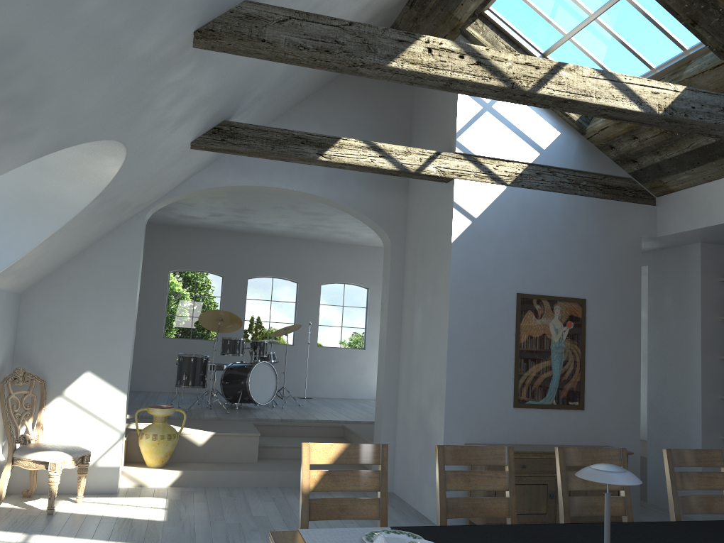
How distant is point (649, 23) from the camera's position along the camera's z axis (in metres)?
5.01

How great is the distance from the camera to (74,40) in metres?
2.59

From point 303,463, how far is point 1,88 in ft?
7.14

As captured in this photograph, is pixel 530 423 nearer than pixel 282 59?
No

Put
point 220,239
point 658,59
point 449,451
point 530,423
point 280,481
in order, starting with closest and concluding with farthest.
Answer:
point 449,451 < point 658,59 < point 530,423 < point 280,481 < point 220,239

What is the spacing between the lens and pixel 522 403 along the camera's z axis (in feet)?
18.9

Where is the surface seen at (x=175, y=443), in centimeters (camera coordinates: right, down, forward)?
(-192, 177, 649)

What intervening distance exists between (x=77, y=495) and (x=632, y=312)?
17.7 ft

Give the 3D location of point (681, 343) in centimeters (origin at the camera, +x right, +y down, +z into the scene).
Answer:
(335, 76, 660)

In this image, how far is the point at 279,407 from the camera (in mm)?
9613

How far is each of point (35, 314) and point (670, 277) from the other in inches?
255

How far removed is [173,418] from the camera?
7822 mm

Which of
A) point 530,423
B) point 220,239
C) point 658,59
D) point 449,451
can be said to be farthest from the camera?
point 220,239

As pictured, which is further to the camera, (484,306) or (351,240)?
(351,240)

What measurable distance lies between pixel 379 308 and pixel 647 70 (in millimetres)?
7497

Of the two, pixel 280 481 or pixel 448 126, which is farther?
pixel 280 481

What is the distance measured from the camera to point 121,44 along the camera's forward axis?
9.45ft

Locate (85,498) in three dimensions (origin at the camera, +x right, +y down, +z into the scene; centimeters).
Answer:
(-250, 205, 569)

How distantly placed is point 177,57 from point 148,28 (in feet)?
1.72

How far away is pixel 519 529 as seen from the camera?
2825 mm

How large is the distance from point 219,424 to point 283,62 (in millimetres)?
5143

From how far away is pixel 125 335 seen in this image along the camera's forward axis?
6.09 meters

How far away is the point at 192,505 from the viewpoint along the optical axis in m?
5.66
